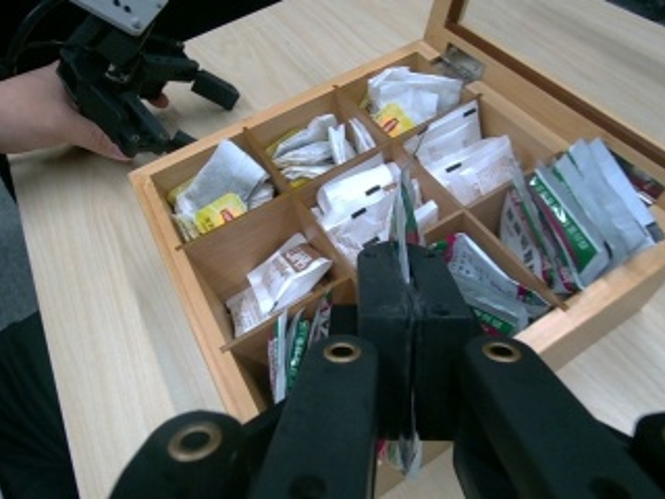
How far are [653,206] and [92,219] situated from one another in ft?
1.28

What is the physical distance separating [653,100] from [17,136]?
0.52 meters

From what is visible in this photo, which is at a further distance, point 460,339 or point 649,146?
point 649,146

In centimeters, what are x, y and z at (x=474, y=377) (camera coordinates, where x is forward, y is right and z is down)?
(6.6, 2.1, 1.9)

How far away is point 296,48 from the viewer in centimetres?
48.3

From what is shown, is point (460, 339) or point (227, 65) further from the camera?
point (227, 65)

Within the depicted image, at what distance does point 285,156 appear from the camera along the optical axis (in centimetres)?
30.4

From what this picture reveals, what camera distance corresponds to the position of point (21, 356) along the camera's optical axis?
1.201 feet

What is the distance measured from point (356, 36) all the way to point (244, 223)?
0.32 meters

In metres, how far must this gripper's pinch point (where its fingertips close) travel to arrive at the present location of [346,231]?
0.14

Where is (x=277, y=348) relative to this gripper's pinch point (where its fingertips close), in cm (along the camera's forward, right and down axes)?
(9.1, -3.9, 3.7)

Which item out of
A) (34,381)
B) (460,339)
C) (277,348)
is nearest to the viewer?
(460,339)

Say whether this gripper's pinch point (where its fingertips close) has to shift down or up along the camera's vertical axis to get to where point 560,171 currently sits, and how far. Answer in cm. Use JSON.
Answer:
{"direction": "up", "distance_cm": 4.8}

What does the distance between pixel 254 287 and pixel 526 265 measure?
0.520ft

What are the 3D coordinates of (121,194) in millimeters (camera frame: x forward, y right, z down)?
(389, -177, -46)

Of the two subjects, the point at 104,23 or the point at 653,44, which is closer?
the point at 104,23

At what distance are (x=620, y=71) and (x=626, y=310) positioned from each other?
268mm

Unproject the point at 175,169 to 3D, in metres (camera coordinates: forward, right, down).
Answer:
(0.295, -0.100, -0.051)

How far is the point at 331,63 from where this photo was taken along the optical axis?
0.46m

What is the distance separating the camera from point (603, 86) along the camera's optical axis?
383mm

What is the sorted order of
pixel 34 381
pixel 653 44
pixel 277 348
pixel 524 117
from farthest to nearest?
pixel 653 44 > pixel 34 381 > pixel 524 117 > pixel 277 348

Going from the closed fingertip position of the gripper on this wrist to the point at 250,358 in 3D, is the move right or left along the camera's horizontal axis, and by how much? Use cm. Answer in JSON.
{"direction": "left", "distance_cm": 5.5}

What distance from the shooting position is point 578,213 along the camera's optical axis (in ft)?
0.70

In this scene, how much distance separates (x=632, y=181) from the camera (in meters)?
0.23

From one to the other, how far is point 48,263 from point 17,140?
10.6 centimetres

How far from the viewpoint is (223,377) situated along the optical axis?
203 mm

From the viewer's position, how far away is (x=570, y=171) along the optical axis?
0.742ft
